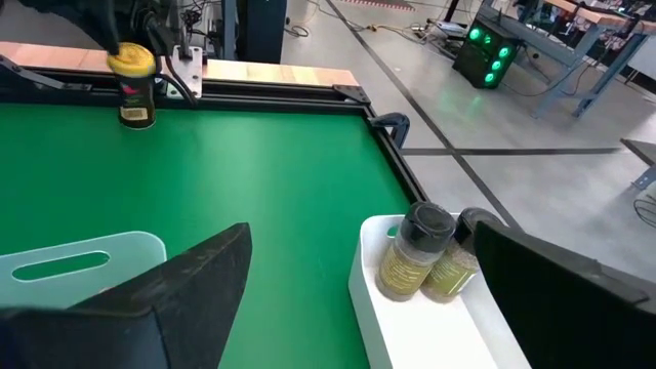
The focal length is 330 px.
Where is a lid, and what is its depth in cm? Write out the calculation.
Position in the image: (428, 223)
Opposite edges: (406, 216), (449, 239)
Apparent span = √((449 - 406)² + (239 - 216)²) = 49 px
Real span ≈ 4.1 cm
Distance from the camera = focal length × real span / apparent span = 330 × 4.1 / 49 = 27.6 cm
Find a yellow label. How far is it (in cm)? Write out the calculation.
Position in the image: (402, 273)
Opposite edges: (382, 263), (420, 283)
Apparent span = √((420 - 382)² + (283 - 263)²) = 43 px
Real span ≈ 4.1 cm
Distance from the camera = focal length × real span / apparent span = 330 × 4.1 / 43 = 31.5 cm
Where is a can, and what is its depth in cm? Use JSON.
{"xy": [130, 65], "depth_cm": 40.8}
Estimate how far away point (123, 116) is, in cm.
45.9
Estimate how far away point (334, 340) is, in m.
0.308
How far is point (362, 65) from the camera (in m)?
3.115
